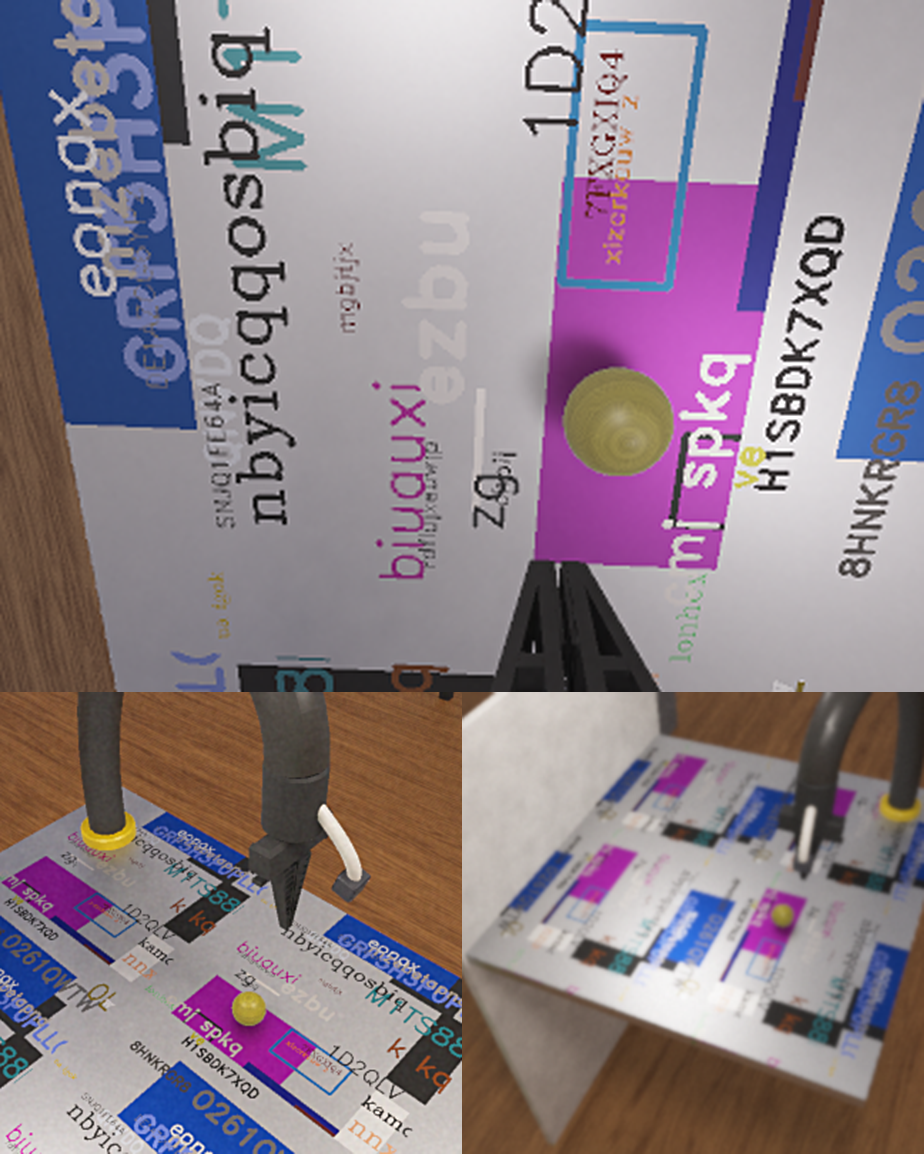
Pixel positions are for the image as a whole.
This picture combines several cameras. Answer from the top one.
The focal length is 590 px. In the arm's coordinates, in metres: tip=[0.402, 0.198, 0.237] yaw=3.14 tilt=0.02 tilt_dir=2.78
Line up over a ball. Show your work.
Ball: pixel (618, 421)
Where the gripper would land: (522, 349)
Offset right in the image ~ 0.034 m
Offset up in the image ~ -0.015 m
Image right, in the arm's axes = (cos(yaw), sin(yaw)) = (cos(3.14), sin(3.14)) = (-1.000, 0.002)
Image up, in the arm's axes = (-sin(yaw), cos(yaw)) = (-0.002, -1.000)
Move = offset right * image right + offset up * image up = 0.034 * (-1.000, 0.002) + (-0.015) * (-0.002, -1.000) = (-0.034, 0.015) m
New position = tip + move = (0.402, 0.198) + (-0.034, 0.015) = (0.368, 0.213) m
Distance to move = sqrt((-0.034)**2 + 0.015**2) = 0.037 m
Lined up before moving (within 0.02 m)? 0.037 >= 0.02, so no
